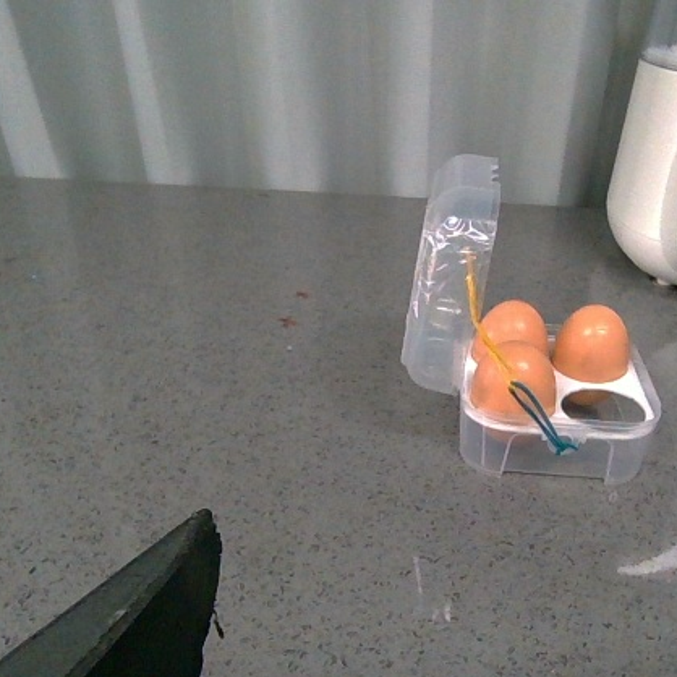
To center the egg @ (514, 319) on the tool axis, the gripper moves 3.9 cm right and 6.8 cm down.
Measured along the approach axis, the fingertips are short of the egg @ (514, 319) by 24.4 cm.
